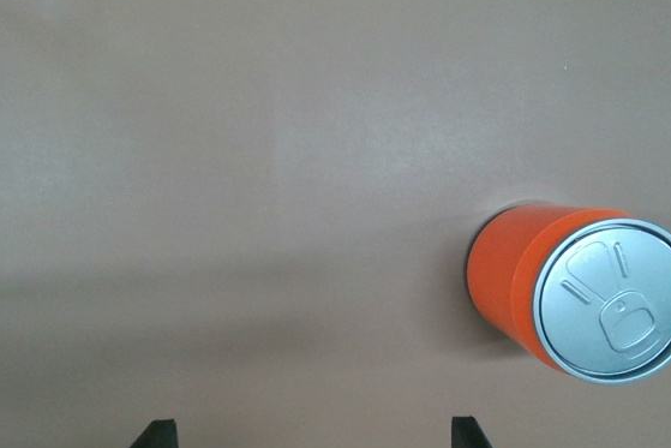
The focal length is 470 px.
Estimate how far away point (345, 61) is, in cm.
60.9
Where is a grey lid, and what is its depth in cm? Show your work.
Pixel: (616, 302)
Edge pixels: (616, 219), (616, 382)
Size in pixels = 382 - 219 = 163 px
True size ≈ 16.5 cm
Depth = focal length · true size / size in pixels = 470 · 16.5 / 163 = 47.6 cm
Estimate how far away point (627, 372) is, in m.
0.47
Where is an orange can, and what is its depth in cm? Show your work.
Pixel: (592, 288)
Edge pixels: (554, 368), (610, 210)
Size in pixels = √((610 - 554)² + (368 - 210)²) = 168 px
True size ≈ 16.9 cm
Depth = focal length · true size / size in pixels = 470 · 16.9 / 168 = 47.3 cm
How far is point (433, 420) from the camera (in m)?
0.68
